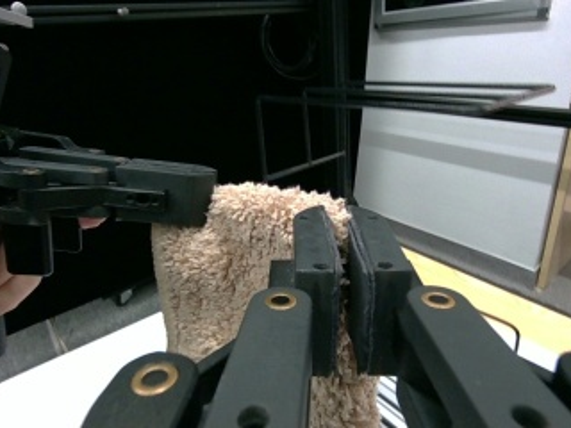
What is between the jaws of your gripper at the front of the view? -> Part of a fluffy beige cloth is between the jaws.
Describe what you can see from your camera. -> A fluffy beige cloth is hanging in front of me, held up between black grippers. Behind it there is a dark area with thin black bars, and a pale panel stands on the right. Part of a person's hand shows at the left edge.
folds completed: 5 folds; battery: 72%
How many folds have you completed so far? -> 5 folds
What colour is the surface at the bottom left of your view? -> The surface at the bottom left is white.
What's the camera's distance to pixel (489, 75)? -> 1.27 m
